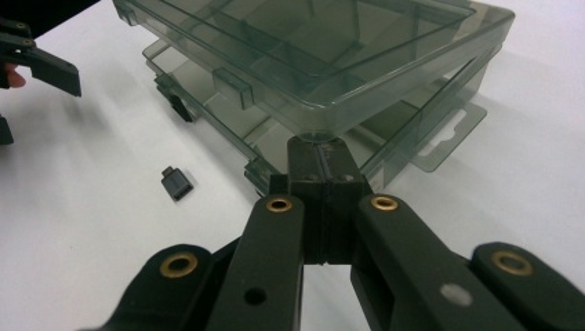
Question: 3 centimetres wide hole, the small dark adapter plug at pixel (x=177, y=185) pass or not
Answer: yes

Question: I'd like the distance from the camera to the small dark adapter plug at pixel (x=177, y=185).
Answer: about 18.9 centimetres

